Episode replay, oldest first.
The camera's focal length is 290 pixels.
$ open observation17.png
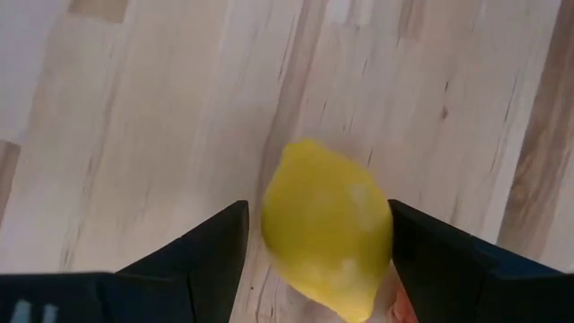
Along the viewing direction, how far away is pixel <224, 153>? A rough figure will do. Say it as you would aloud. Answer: five inches
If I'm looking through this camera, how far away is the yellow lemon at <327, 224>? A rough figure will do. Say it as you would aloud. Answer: four inches
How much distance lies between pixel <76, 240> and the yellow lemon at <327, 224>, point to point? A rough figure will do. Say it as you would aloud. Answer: five inches
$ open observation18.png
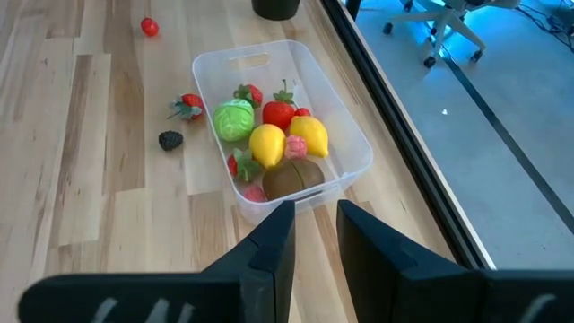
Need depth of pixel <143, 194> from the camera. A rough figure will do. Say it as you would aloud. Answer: twelve inches
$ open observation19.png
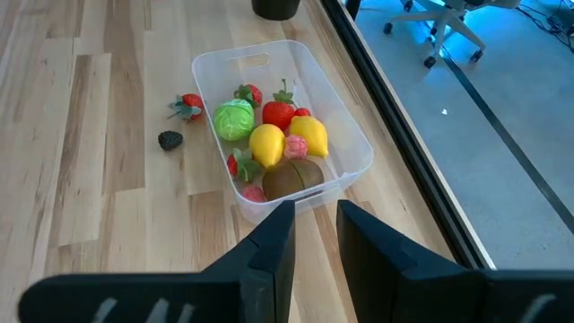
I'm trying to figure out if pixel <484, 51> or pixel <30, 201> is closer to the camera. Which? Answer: pixel <30, 201>
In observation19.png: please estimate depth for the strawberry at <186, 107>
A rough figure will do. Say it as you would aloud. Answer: fourteen inches
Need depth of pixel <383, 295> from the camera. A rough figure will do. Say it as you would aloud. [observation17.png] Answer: five inches
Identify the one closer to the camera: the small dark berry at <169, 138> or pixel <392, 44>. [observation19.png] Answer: the small dark berry at <169, 138>
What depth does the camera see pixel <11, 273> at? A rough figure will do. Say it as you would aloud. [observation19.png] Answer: ten inches
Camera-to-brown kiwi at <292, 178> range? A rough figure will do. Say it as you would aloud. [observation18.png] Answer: twelve inches
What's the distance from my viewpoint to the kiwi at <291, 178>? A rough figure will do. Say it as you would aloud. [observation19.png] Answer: twelve inches
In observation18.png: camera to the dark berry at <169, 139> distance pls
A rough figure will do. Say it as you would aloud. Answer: thirteen inches
